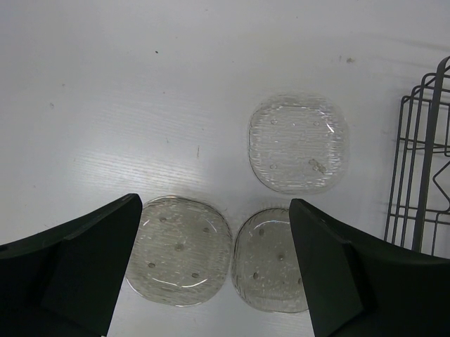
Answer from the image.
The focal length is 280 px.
Measured from the camera, the dish rack @ <418, 221> is 29.7 cm away.
For alignment with the dish rack @ <418, 221>, the direction of travel is right.
